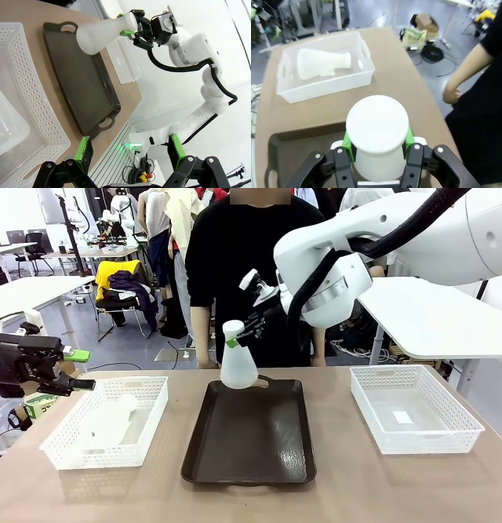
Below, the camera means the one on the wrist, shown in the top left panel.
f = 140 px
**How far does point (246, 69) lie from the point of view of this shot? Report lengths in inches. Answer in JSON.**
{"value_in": 51.3}

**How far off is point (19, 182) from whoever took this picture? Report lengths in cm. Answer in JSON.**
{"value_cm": 17.1}

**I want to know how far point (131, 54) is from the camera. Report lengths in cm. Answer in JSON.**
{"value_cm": 90.0}

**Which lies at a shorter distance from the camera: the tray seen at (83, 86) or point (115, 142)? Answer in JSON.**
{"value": "tray seen at (83, 86)"}

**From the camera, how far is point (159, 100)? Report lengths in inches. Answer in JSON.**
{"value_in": 69.6}

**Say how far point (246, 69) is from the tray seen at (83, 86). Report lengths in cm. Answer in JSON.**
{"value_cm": 188.2}

